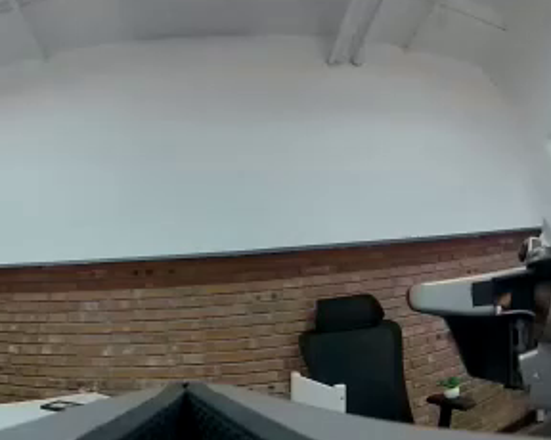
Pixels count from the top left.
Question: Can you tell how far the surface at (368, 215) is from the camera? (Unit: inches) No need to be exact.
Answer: ~66 inches

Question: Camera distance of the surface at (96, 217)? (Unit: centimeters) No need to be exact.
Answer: ~128 centimeters

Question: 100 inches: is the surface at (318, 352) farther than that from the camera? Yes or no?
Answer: no

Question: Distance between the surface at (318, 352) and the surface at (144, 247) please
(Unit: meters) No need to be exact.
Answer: ~0.98 meters

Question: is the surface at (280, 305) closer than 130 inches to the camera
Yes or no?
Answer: yes

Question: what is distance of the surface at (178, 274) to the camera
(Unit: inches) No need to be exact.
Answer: ~56 inches

